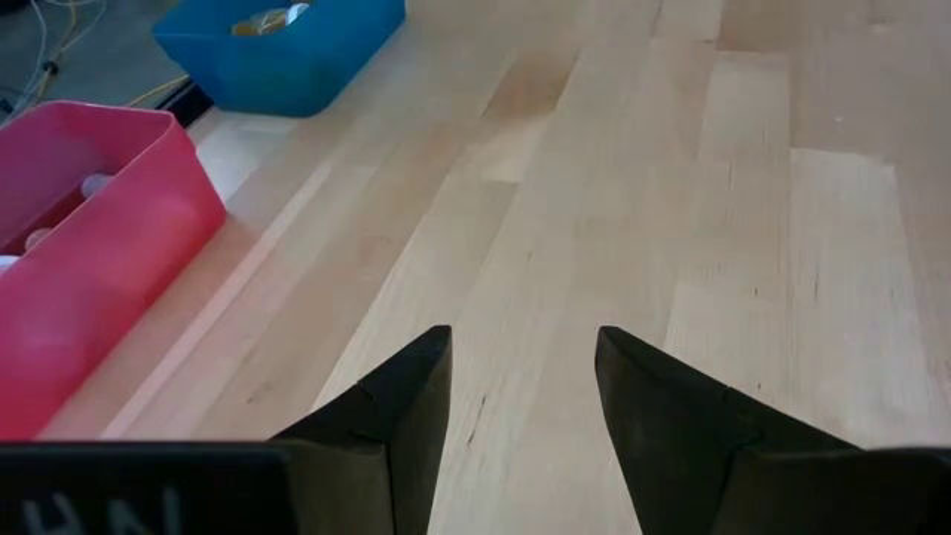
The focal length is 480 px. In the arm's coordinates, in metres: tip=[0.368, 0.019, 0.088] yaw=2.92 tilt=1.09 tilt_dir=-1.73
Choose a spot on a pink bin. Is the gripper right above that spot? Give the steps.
Pink bin: at (80, 287)
Where the gripper would land: (537, 496)
Error right in the picture: about -0.214 m
Error up in the picture: about 0.092 m
Picture right, in the arm's axes = (cos(yaw), sin(yaw)) = (cos(2.92), sin(2.92)) = (-0.976, 0.220)
Picture up, in the arm's axes = (-sin(yaw), cos(yaw)) = (-0.220, -0.976)
Move = error right * picture right + error up * picture up = -0.214 * (-0.976, 0.220) + 0.092 * (-0.220, -0.976) = (0.189, -0.137) m
New position = tip + move = (0.368, 0.019) + (0.189, -0.137) = (0.557, -0.118) m
Distance to move = sqrt(0.189^2 + (-0.137)^2) = 0.233 m
Lined up (within 0.02 m)? 0.233 >= 0.02, so no
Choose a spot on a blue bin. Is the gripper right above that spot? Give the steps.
Blue bin: at (278, 73)
Where the gripper would land: (537, 496)
Error right in the picture: about -0.160 m
Error up in the picture: about 0.278 m
Picture right, in the arm's axes = (cos(yaw), sin(yaw)) = (cos(2.92), sin(2.92)) = (-0.976, 0.220)
Picture up, in the arm's axes = (-sin(yaw), cos(yaw)) = (-0.220, -0.976)
Move = error right * picture right + error up * picture up = -0.160 * (-0.976, 0.220) + 0.278 * (-0.220, -0.976) = (0.095, -0.307) m
New position = tip + move = (0.368, 0.019) + (0.095, -0.307) = (0.463, -0.288) m
Distance to move = sqrt(0.095^2 + (-0.307)^2) = 0.321 m
Lined up (within 0.02 m)? 0.321 >= 0.02, so no
